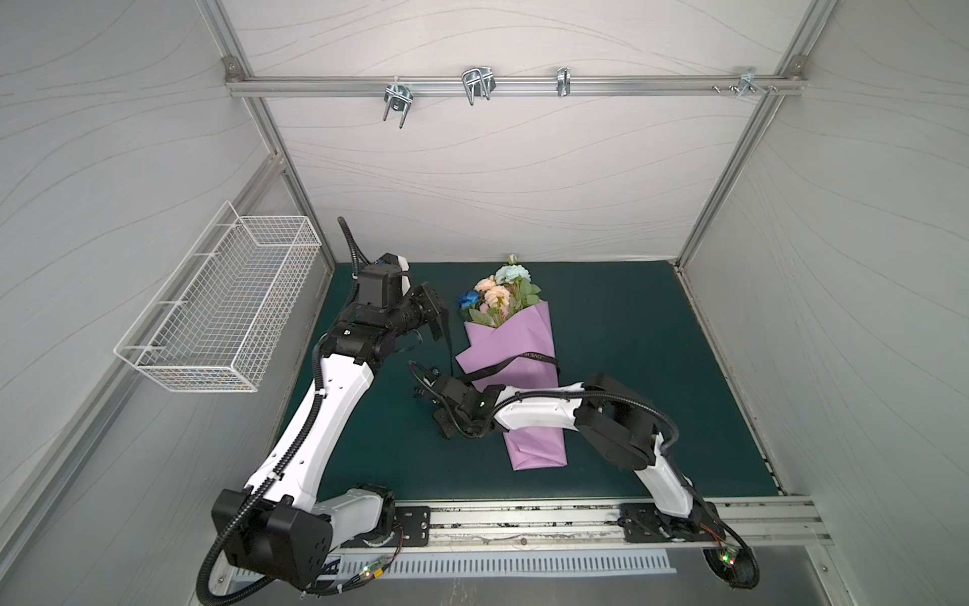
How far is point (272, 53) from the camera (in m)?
0.80
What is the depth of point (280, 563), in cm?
39.2
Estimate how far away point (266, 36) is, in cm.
77.6
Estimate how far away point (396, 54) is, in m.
0.80
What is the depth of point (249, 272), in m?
0.77
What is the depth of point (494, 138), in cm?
94.0
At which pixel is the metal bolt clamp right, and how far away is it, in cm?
(746, 79), 78.3 cm
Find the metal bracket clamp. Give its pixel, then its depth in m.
(563, 86), 0.798 m
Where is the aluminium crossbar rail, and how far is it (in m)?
(239, 86), 0.789 m
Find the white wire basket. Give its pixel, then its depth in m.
(241, 299), 0.727 m
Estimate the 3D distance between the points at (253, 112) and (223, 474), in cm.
79.9
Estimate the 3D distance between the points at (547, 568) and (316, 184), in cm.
108.5
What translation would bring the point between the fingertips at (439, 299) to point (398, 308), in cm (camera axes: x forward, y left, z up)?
-15.2, 4.6, -1.5
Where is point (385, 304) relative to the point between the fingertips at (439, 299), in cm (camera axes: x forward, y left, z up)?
-20.7, 5.3, -0.6
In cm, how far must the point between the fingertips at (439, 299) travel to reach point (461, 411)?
23.1
